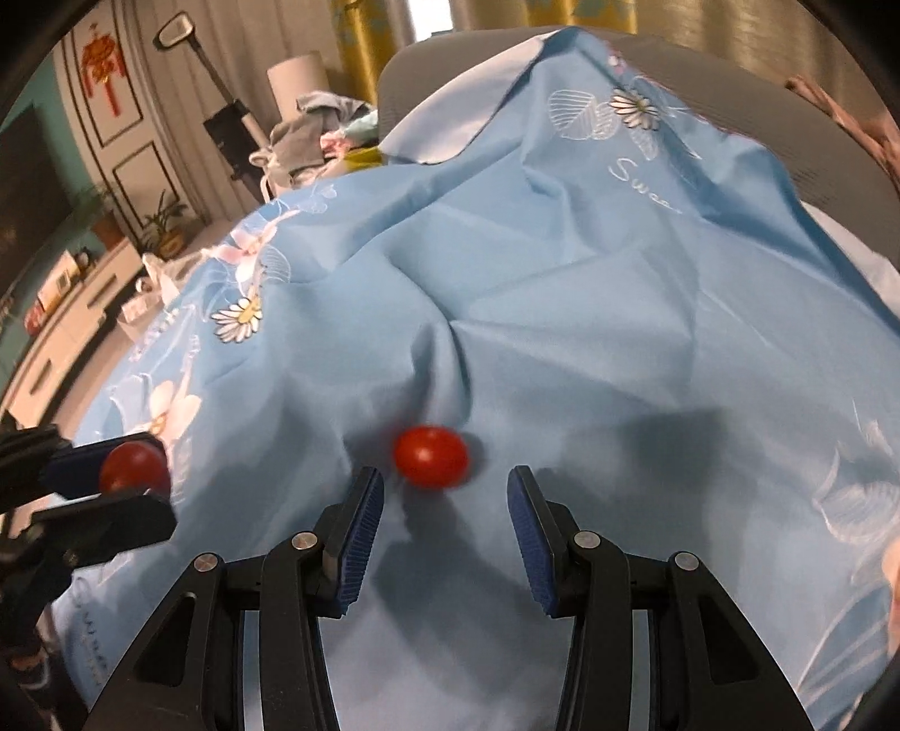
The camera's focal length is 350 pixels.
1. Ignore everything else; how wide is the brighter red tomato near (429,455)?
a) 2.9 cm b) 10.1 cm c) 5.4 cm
a)
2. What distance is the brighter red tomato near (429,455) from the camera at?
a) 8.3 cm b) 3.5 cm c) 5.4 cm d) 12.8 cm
d)
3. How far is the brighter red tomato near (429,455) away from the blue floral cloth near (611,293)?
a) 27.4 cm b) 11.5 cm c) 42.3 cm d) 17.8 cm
b)
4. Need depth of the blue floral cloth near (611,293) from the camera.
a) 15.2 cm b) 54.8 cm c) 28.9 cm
a)
